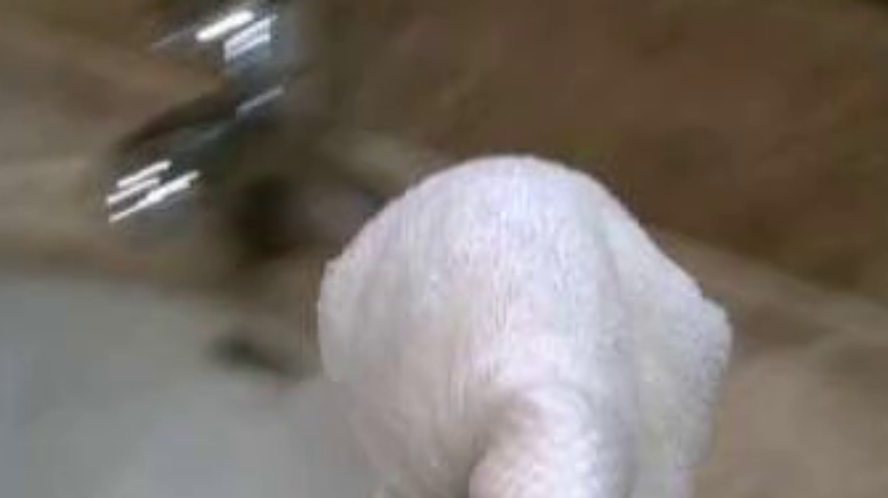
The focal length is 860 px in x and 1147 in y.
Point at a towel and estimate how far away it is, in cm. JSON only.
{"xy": [523, 358], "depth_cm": 18.3}
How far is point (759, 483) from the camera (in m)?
0.372
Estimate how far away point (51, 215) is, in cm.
40.7
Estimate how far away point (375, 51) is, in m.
0.450
